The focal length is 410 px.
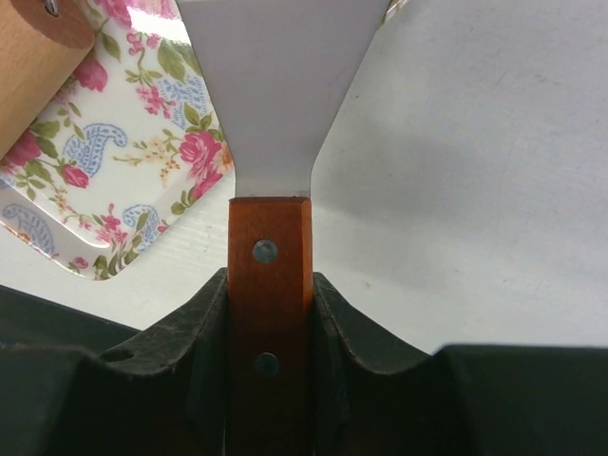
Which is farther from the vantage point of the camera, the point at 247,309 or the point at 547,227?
the point at 547,227

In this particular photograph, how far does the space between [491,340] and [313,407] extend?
5.86 inches

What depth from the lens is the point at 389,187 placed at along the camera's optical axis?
176 millimetres

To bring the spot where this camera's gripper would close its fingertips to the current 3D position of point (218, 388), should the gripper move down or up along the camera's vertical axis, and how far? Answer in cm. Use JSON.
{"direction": "down", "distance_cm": 2.0}

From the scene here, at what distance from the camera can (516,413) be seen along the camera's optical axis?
0.031 m

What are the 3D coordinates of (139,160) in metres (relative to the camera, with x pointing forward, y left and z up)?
(0.179, 0.074, 0.030)

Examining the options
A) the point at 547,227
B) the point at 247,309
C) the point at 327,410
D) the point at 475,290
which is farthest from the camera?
the point at 475,290

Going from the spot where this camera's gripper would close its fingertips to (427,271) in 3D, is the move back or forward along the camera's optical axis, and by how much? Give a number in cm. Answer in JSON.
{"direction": "forward", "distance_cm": 5.0}

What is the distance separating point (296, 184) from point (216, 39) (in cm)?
4.6

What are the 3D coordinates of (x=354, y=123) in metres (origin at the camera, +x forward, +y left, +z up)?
(0.162, -0.020, 0.041)

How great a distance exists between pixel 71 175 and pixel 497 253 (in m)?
0.200

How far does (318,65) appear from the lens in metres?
0.111

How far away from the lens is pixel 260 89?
0.113 metres

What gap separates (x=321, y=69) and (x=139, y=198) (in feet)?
0.390

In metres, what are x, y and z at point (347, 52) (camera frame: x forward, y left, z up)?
(0.110, -0.011, 0.047)

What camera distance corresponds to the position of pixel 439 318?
8.48 inches

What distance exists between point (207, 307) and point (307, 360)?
0.030 m

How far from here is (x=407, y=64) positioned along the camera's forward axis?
147mm

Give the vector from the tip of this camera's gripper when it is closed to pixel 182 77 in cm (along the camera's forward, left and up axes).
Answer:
(0.7, 3.4, 7.6)

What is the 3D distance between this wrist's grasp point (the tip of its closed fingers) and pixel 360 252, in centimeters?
6.2

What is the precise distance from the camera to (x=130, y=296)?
0.238 m

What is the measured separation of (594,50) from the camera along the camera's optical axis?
0.139 m

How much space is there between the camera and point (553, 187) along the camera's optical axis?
0.167 m

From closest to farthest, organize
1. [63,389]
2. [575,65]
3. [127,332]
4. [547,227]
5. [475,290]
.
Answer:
1. [63,389]
2. [575,65]
3. [547,227]
4. [475,290]
5. [127,332]

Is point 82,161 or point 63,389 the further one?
point 82,161

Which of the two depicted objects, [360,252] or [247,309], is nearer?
[247,309]

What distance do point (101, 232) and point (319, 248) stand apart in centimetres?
11.3
